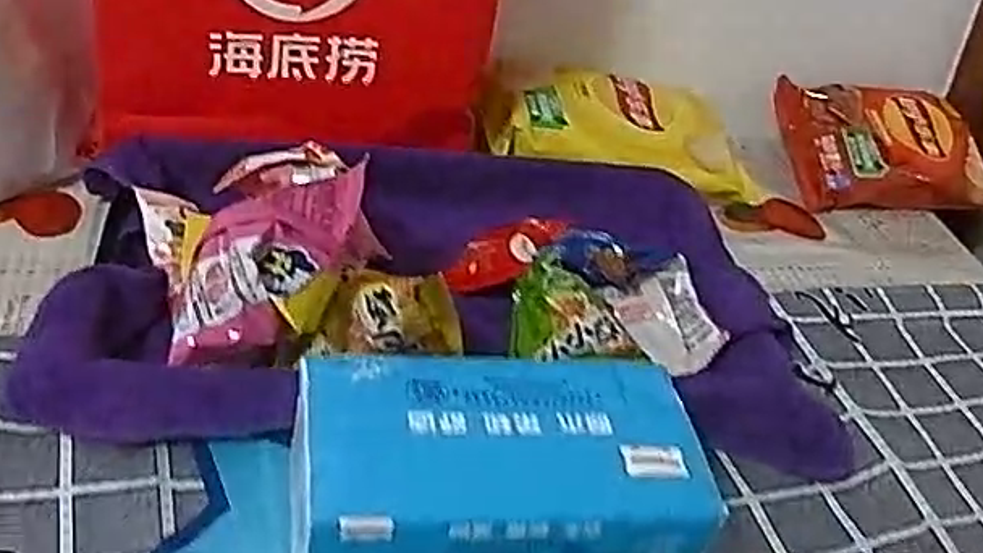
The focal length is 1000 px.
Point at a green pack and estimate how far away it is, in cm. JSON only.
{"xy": [571, 317], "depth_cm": 45.4}
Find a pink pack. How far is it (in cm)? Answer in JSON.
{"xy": [248, 277], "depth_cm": 40.6}
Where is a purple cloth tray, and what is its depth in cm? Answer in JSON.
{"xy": [733, 277], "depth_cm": 51.4}
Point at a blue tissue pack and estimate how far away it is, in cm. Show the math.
Position in the image: (498, 479)
Opposite edges: (290, 477), (712, 477)
Size in the image = 712 - 290 = 422 px
Physical size: about 15.6 cm
Distance from the camera = focal length * physical size / size in the image = 1000 * 15.6 / 422 = 37.0 cm
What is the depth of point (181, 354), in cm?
40.6
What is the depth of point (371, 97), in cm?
56.5
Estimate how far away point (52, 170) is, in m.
0.558
